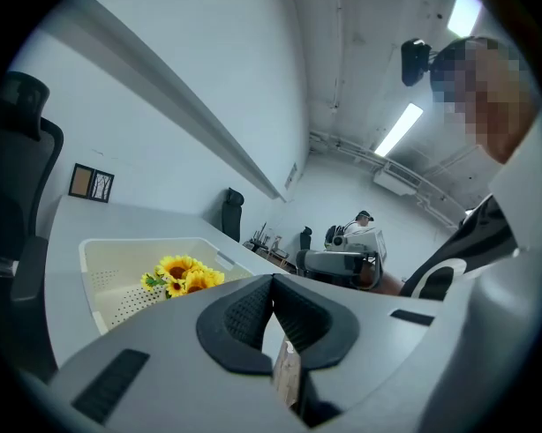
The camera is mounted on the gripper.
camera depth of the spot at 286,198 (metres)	3.07
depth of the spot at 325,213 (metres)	3.09
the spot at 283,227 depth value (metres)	3.31
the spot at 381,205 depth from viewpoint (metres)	2.73
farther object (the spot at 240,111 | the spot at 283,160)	spot at 283,160
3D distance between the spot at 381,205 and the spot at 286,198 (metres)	2.42
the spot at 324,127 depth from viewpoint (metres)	2.24
